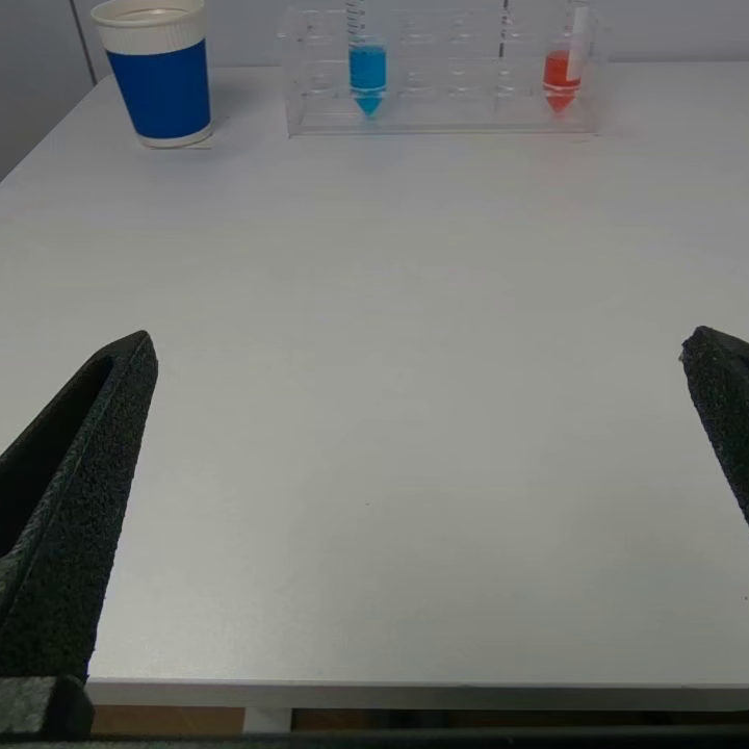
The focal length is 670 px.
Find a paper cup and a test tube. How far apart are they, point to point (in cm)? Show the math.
Paper cup: at (166, 100), depth: about 48.1 cm
Test tube: at (365, 45), depth: about 49.6 cm
Difference in the image plane: about 15.0 cm
Depth difference = 49.6 - 48.1 = 1.5 cm
Straight-line distance = sqrt(difference in the image plane^2 + depth difference^2) = sqrt(15.0^2 + 1.5^2) = 15.1 cm
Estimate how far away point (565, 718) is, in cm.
21.4
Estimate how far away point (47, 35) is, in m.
0.654
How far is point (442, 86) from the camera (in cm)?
54.9
